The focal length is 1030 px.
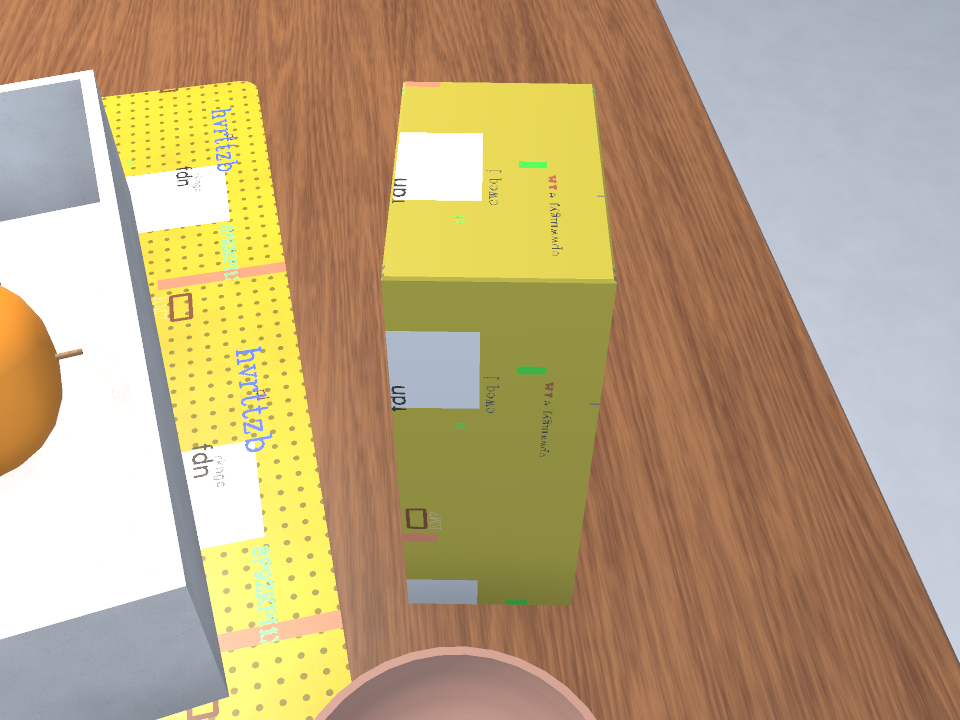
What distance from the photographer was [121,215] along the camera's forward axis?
43.7cm

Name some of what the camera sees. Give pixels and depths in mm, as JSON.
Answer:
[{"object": "box", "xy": [496, 334], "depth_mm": 280}]

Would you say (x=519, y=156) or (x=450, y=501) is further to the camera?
(x=450, y=501)

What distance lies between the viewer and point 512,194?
28.9 centimetres

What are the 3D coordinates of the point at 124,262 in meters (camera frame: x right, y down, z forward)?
(-0.140, -0.038, 0.404)

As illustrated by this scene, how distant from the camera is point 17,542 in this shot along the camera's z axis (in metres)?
0.40

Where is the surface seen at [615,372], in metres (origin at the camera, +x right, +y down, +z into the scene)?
(0.062, 0.006, 0.468)

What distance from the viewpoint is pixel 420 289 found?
268 mm

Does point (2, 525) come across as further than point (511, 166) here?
Yes

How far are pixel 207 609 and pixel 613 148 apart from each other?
350 mm

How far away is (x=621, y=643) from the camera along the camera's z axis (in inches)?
14.83

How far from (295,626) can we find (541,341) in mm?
166

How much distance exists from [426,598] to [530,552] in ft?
0.16

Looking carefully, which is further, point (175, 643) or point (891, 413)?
point (891, 413)

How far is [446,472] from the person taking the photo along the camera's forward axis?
1.069 feet

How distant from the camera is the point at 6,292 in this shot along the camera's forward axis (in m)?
0.40

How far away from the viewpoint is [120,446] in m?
0.43

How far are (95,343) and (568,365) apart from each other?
273 mm
